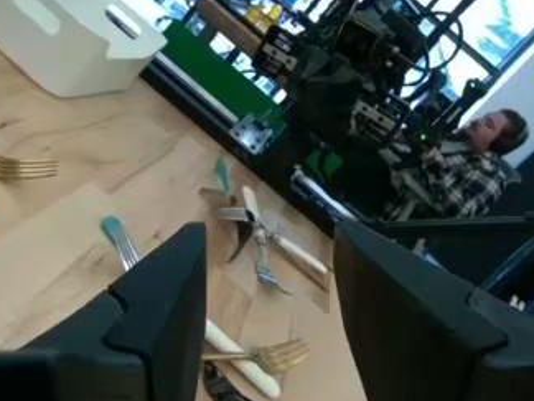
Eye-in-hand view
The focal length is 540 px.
<question>If the hand keeps moving straight where it points, how far until the fingertips are level with the white handle at (223, 344)? No need to be exact. Reply in plain English.</question>
<answer>Close to 9 in.</answer>
<question>In this image, how far are the gripper's fingertips from the fork at (277, 357)? No need to be exact. Reply in plain English.</question>
<answer>Around 14 in to the fork at (277, 357).</answer>
<question>In the image, to point at the white handle at (223, 344), up or down for the end effector? Reply in plain English.</question>
<answer>Head down to aim at the white handle at (223, 344).</answer>
<question>The white handle at (223, 344) is on the left or the right of the end effector? Reply in plain English.</question>
<answer>For the white handle at (223, 344), it's left.</answer>
